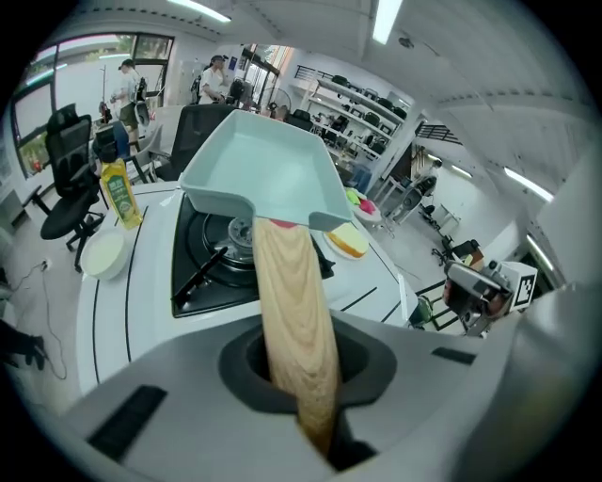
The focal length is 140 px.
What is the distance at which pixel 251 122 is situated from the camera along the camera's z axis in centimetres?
18.2

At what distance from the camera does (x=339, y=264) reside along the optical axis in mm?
349

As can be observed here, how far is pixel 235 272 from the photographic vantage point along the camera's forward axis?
161 millimetres

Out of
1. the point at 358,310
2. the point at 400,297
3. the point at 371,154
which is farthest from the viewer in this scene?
the point at 371,154

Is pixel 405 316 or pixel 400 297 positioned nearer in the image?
pixel 405 316

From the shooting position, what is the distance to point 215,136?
0.134m

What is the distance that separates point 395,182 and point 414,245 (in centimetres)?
142.7

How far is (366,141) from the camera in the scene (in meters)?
2.656

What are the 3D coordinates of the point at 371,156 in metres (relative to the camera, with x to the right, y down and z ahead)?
(1.503, -1.779, 2.611)

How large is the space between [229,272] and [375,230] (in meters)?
2.686

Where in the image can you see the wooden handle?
(293, 320)

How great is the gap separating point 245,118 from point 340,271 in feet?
1.190

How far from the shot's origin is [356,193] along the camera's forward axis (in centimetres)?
223.0

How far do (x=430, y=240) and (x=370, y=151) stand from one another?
2889 millimetres

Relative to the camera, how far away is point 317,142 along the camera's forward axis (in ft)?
0.709

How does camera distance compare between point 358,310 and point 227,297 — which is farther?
point 358,310

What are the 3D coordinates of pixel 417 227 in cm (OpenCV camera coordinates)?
(323.8, -33.8, 330.1)

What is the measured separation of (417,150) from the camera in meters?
4.572
